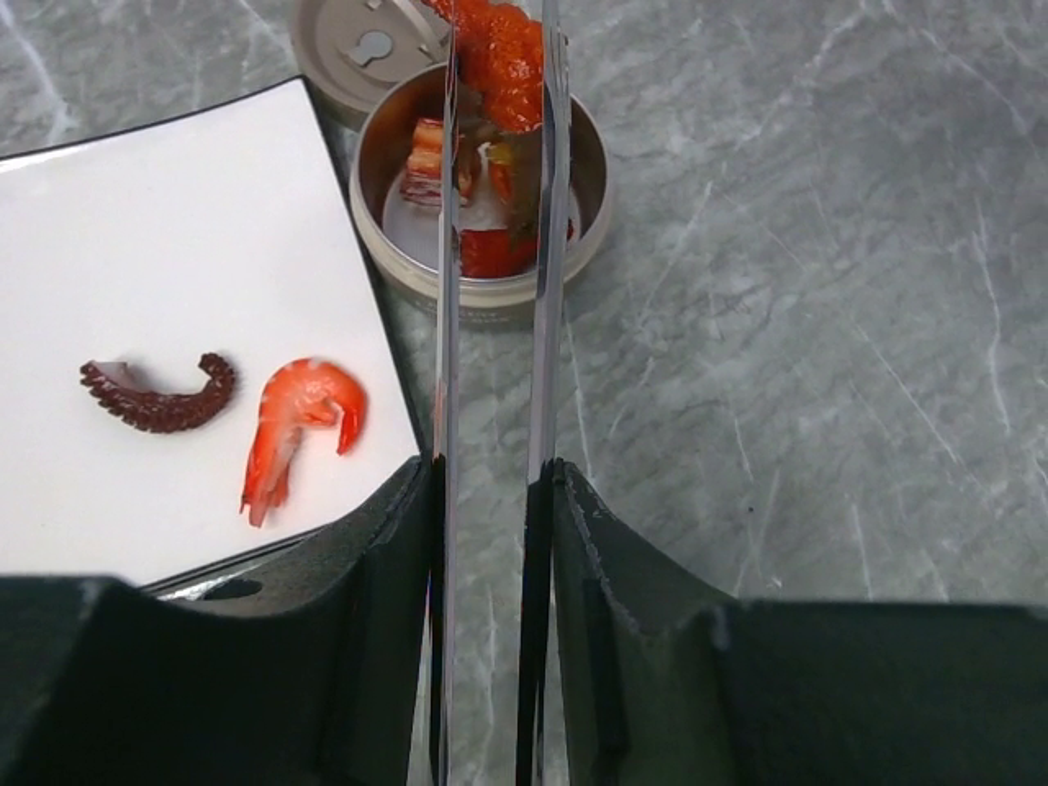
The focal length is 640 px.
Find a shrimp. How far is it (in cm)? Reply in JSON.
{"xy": [303, 393], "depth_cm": 28.0}
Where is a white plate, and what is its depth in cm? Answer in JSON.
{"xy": [166, 244], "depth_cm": 30.0}
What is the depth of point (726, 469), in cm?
30.6
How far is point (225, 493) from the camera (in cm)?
27.6
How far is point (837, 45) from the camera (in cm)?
36.9
